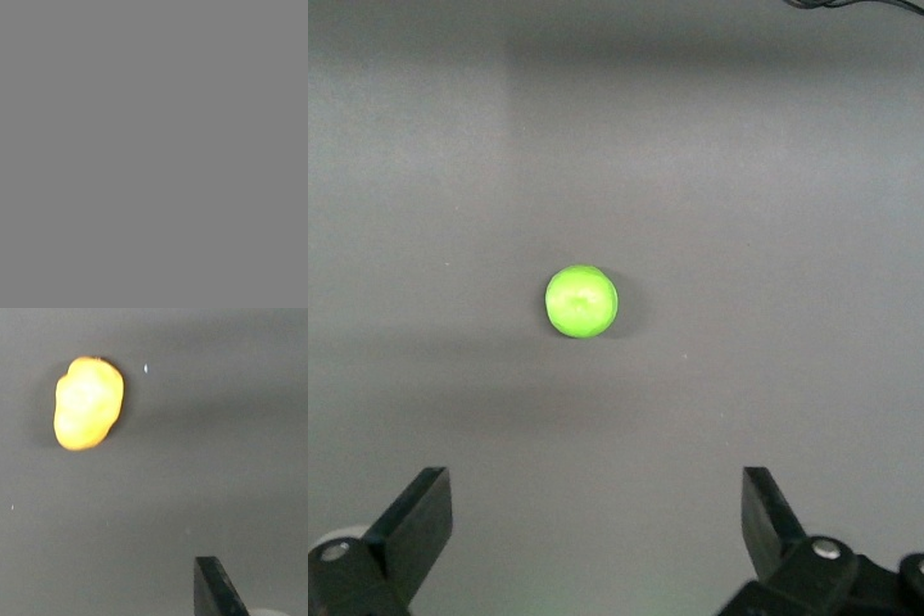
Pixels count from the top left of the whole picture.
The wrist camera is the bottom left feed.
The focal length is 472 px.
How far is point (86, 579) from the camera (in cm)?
57.1
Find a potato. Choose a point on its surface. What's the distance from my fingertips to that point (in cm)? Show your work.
Where the fingertips would meet: at (66, 591), depth ≈ 16.4 cm
Potato: at (88, 404), depth ≈ 44.4 cm
Forward = object depth − fingertip depth = 44.4 − 16.4 = 28.0 cm
Right of the fingertips ≈ 0.3 cm
Down from the fingertips ≈ -7.1 cm
Straight-line distance = √(forward² + right² + down²) = √(28.0² + 0.3² + (-7.1)²) = 28.9 cm
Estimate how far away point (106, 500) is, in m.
0.537
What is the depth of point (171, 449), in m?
0.516
